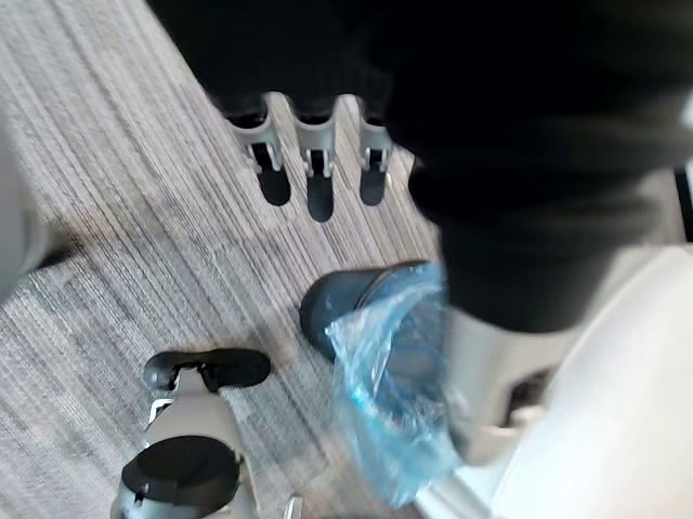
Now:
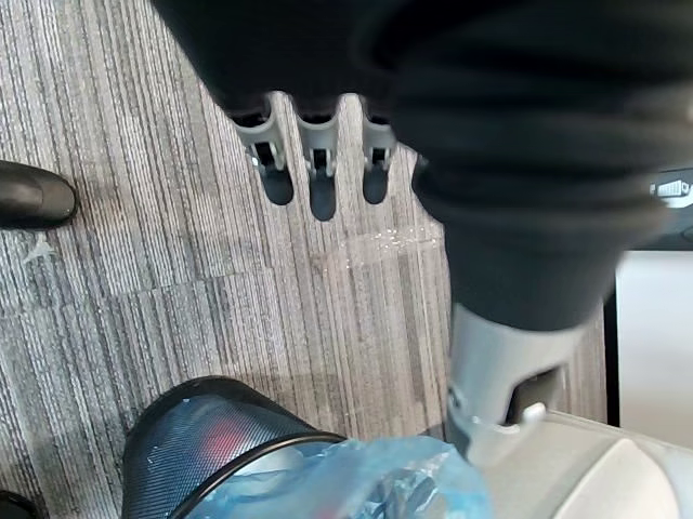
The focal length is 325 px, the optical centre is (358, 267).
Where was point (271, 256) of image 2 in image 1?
[350, 180]
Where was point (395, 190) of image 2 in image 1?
hidden
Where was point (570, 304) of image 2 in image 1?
on the gripper
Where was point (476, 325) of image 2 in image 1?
on the gripper
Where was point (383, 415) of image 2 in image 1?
hidden
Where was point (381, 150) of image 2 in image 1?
on the gripper
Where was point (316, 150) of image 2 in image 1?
on the gripper
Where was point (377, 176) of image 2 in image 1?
on the gripper
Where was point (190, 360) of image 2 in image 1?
[322, 260]
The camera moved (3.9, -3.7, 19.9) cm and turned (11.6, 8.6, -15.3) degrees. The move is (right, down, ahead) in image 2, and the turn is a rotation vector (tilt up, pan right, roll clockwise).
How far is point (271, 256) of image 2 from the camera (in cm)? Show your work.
Same point in image 1: (350, 180)
Lens distortion: small
Corrected for the turn = (350, 180) rotated by (-11.6, -8.6, 15.3) degrees = (316, 241)
Parallax in x = 316 - 271 = 45 px
Pixels from centre = 316 - 358 = -42 px
Depth = (focal length × move right - pixels from centre × move ahead) / parallax = (325 × 3.9 - (-42) × 19.9) / 45 = (1267.5 - (-835.8)) / 45 = 2103.3 / 45 = 46.7 cm
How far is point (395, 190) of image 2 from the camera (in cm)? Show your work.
Same point in image 1: hidden, so can't triangulate
Depth ≈ 60.3 cm
